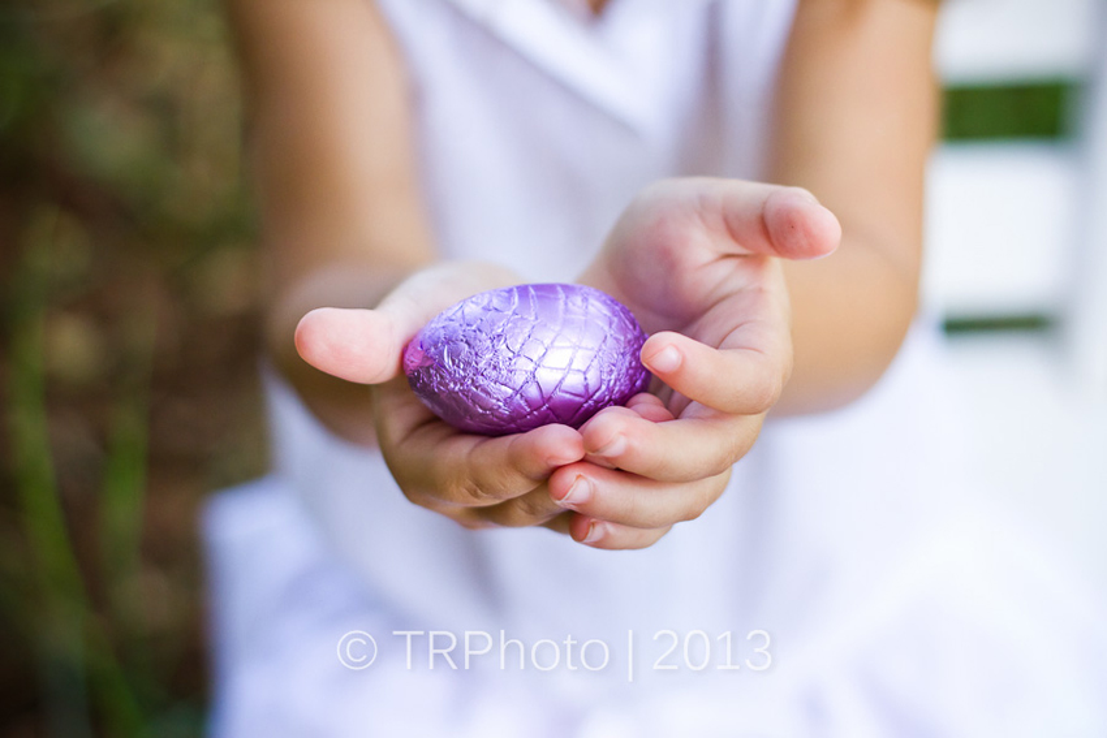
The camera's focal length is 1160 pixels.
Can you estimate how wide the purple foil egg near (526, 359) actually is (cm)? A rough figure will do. roughly 3 cm
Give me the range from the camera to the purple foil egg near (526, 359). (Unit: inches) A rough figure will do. roughly 10 in
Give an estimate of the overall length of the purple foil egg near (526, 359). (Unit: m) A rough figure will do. roughly 0.05 m
